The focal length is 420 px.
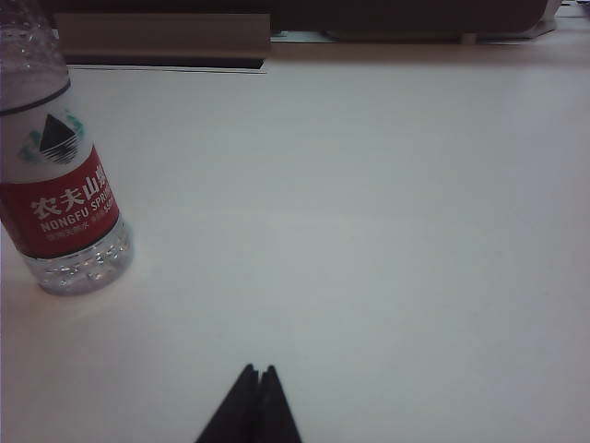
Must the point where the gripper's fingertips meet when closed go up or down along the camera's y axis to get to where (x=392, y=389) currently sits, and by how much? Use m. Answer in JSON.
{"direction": "down", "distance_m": 0.051}

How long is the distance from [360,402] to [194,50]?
654 mm

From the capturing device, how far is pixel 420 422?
205 mm

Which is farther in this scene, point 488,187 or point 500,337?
point 488,187

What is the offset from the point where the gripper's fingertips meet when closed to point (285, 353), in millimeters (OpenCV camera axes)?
(0, 38, 141)

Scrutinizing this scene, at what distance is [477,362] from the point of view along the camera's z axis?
0.230 meters

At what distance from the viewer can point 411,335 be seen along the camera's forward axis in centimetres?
24.5

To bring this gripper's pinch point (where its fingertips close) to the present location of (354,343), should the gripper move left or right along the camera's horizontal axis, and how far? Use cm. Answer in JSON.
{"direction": "right", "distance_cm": 4.0}

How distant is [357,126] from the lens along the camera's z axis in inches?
18.26

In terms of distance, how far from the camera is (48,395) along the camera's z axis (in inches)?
8.68

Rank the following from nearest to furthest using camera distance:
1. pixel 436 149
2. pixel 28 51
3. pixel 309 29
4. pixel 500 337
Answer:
pixel 28 51 < pixel 500 337 < pixel 436 149 < pixel 309 29

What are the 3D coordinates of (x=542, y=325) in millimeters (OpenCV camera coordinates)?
(143, 62, 248)

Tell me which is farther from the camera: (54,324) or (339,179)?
(339,179)

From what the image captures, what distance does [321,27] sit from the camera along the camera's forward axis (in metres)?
0.691

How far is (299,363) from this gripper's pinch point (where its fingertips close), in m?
0.143

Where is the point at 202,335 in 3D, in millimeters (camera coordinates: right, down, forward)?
(-58, 68, 248)

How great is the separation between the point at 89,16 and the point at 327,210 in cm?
60.8

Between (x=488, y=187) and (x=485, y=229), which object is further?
(x=488, y=187)

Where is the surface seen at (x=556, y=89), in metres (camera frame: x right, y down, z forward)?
(0.325, -0.167, 0.535)

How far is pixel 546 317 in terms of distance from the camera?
25.2 centimetres

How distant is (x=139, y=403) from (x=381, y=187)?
247mm

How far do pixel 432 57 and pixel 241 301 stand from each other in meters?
0.538

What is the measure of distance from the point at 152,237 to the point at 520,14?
0.654 meters

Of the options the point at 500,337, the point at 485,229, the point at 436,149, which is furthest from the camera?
the point at 436,149

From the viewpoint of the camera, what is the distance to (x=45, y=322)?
0.259 metres

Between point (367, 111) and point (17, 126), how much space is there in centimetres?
37.1

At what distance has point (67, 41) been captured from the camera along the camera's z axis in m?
0.725
